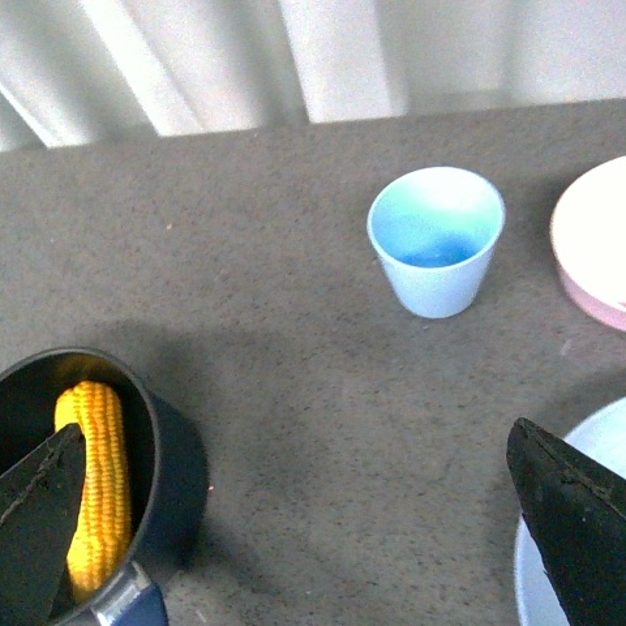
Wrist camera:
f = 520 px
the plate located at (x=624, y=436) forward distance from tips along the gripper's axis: 5.2 in
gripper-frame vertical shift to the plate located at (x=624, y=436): 4.8 in down
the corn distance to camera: 14.3 in
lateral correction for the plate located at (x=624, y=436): right
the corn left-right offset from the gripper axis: 4.8 in left
